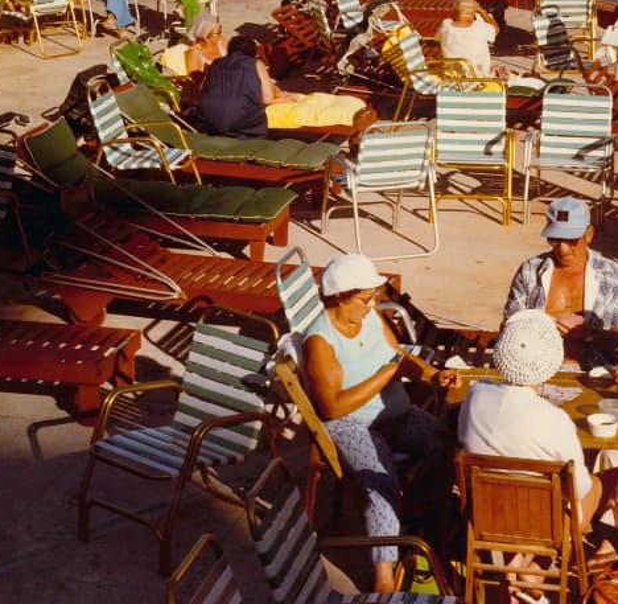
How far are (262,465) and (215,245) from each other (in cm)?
265

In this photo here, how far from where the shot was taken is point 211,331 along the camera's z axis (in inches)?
223

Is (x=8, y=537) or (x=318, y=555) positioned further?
(x=8, y=537)

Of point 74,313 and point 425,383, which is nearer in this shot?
point 425,383

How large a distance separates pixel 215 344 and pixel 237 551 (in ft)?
2.50

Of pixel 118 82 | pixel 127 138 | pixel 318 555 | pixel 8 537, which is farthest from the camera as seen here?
pixel 118 82

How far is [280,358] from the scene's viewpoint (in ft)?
17.5

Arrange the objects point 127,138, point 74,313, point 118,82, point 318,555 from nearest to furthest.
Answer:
point 318,555 < point 74,313 < point 127,138 < point 118,82

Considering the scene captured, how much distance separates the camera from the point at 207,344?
5634mm

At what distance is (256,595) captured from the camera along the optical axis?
5093 mm

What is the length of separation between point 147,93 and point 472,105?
1.92 m

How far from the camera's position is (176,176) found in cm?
850

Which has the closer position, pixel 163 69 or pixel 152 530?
pixel 152 530

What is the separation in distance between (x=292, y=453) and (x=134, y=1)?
8.88 metres

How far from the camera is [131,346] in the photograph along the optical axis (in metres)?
6.35

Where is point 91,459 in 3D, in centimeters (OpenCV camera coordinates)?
(-73, 53, 527)

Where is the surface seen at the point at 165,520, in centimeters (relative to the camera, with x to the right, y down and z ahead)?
(-48, 73, 524)

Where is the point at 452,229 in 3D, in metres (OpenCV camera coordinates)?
(0.81, -0.41, 8.55)

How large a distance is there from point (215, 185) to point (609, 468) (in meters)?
3.67

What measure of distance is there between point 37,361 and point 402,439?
170 centimetres

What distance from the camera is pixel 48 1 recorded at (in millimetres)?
12564

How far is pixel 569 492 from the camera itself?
14.4ft

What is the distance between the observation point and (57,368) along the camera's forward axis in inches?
241
